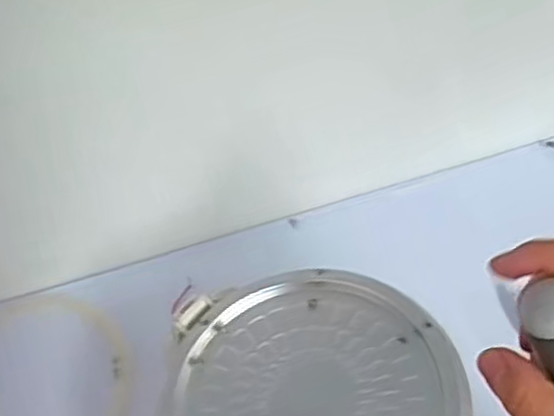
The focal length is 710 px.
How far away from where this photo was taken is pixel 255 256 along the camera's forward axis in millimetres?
756

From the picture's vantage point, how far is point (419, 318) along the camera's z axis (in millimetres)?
470

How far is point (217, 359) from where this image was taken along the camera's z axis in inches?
18.75

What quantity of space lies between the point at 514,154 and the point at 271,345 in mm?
449

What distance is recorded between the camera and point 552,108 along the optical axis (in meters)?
0.800

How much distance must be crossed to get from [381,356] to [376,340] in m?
0.012

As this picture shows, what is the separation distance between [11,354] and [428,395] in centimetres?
44.8

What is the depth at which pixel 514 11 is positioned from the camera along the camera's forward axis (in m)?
0.784

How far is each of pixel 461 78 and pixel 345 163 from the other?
16.7 centimetres

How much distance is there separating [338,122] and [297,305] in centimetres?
39.4

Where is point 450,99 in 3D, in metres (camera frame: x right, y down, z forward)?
(0.201, -0.125, 0.809)

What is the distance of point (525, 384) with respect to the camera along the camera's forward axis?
0.291 m

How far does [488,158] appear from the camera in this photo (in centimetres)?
80.8

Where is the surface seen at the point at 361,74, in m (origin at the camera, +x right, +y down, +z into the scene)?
(0.101, -0.156, 0.837)

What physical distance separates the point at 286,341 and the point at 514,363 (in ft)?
0.665

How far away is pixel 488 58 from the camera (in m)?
0.808

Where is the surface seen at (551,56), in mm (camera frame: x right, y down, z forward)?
(313, -173, 787)

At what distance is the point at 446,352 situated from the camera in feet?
1.485
